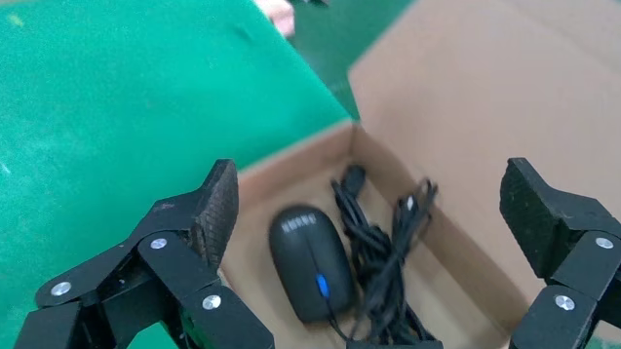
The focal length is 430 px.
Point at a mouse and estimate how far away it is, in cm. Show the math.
Position in the image: (309, 259)
Edge pixels: (288, 208), (334, 317)
Span in the image = √((334 - 288)² + (317 - 208)²) = 118 px
True span ≈ 9.8 cm
Depth = focal length · true span / span in the image = 430 · 9.8 / 118 = 35.7 cm
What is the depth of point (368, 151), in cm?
41.2
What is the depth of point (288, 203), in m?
0.418
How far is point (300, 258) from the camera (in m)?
0.349
